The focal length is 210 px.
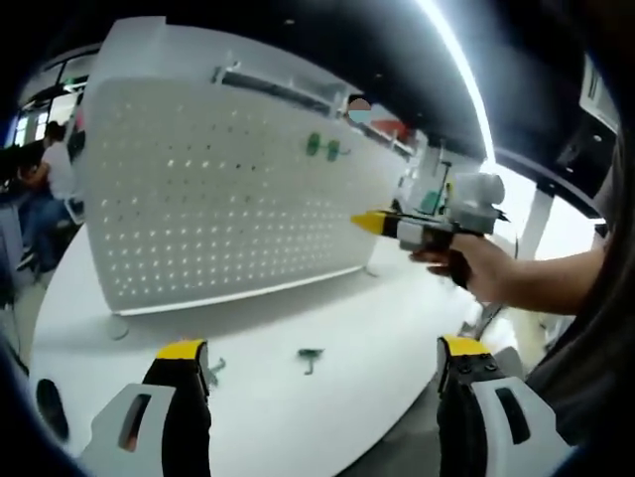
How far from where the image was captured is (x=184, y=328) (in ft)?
0.923

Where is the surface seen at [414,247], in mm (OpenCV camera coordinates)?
(117, 6, 245)

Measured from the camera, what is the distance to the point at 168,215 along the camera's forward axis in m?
0.244

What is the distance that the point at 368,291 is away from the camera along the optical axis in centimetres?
56.0

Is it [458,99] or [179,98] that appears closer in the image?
[179,98]

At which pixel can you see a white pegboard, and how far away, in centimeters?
[218, 199], 29.0 centimeters

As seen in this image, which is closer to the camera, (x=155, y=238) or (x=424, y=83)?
(x=155, y=238)

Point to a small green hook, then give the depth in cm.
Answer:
(311, 357), 31.7 cm

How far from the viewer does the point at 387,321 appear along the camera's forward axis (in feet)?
1.495

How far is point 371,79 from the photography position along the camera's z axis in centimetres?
261.6

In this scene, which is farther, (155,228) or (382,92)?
(382,92)

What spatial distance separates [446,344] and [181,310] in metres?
0.400

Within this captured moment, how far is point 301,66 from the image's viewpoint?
2.231m

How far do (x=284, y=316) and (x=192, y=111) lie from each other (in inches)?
15.09

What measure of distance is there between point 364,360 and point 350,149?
415 millimetres

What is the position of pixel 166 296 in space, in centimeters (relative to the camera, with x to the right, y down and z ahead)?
(-27.0, 9.4, 28.9)

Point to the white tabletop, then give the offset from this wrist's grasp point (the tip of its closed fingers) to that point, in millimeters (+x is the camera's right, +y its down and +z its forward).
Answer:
[377, 318], offset (136, 125, 335)

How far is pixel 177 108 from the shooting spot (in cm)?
18.3

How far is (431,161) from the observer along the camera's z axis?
4131 millimetres

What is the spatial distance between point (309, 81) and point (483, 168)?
4.181m
